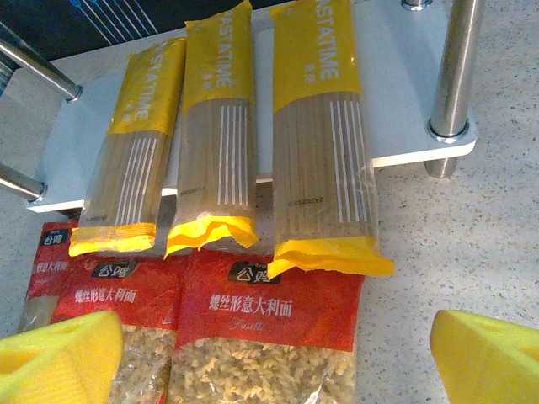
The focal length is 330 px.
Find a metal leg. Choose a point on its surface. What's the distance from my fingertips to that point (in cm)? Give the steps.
Where the fingertips would meet: at (275, 327), depth ≈ 9.3 cm
Metal leg: at (15, 183), depth ≈ 37.5 cm
Ahead = object depth − fingertip depth = 37.5 − 9.3 = 28.2 cm
Right of the fingertips ≈ -29.5 cm
Down from the fingertips ≈ -6.0 cm
Total distance = √(ahead² + right² + down²) = √(28.2² + (-29.5)² + (-6.0)²) = 41.2 cm
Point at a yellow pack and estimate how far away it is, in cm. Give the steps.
Position in the image: (315, 59)
Edge pixels: (274, 58), (355, 48)
Apparent span = √((355 − 274)² + (58 − 48)²) = 82 px
Real span ≈ 8.1 cm
Depth = focal length × real span / apparent span = 330 × 8.1 / 82 = 32.6 cm
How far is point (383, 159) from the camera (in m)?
0.270
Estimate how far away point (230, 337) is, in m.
0.269
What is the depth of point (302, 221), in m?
0.241
